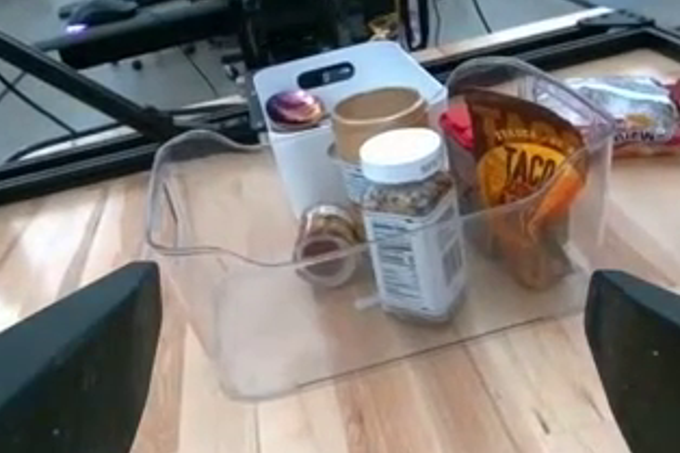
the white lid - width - 4.4 cm
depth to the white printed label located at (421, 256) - 36.4 cm
